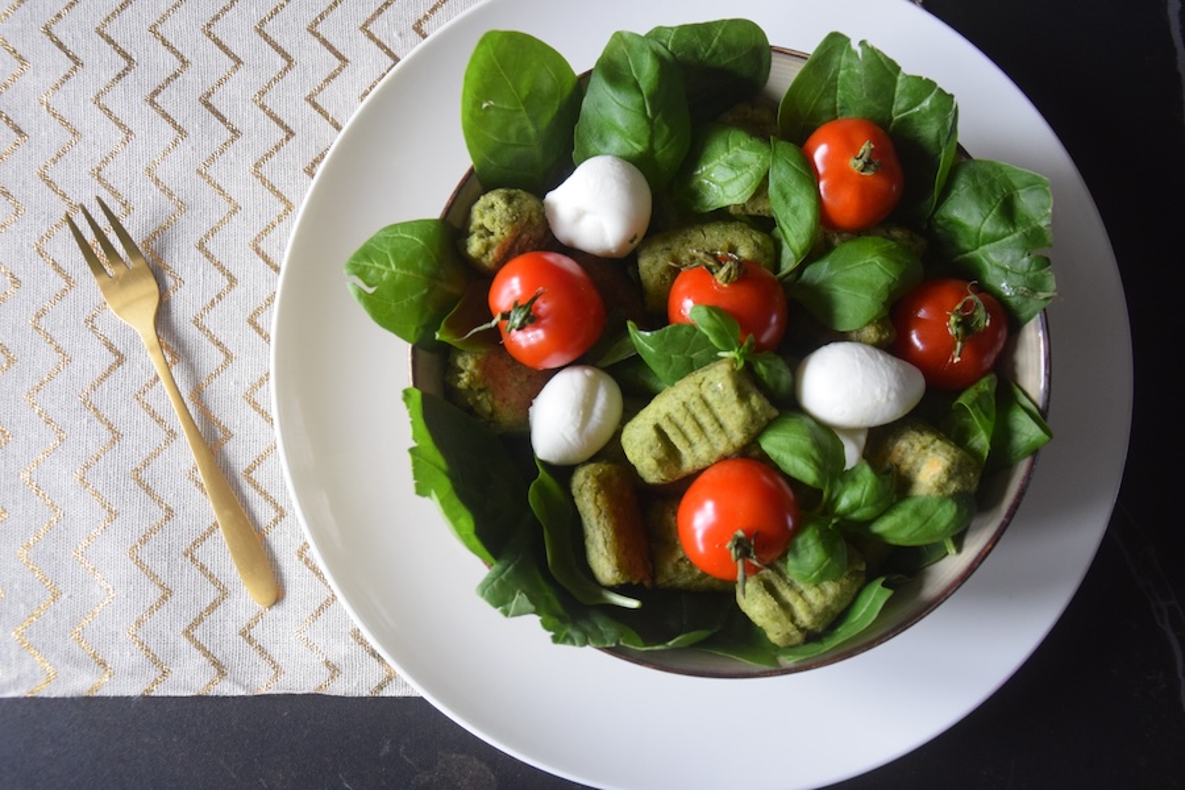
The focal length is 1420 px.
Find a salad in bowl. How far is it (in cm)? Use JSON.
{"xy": [719, 346], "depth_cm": 38.9}
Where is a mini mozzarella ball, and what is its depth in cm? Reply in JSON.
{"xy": [857, 385], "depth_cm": 39.2}
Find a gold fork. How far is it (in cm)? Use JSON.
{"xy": [141, 317], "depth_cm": 49.0}
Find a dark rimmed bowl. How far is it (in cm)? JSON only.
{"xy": [921, 585], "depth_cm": 39.9}
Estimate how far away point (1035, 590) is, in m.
0.437
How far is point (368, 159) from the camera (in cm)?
45.2
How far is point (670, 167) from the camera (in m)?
0.416
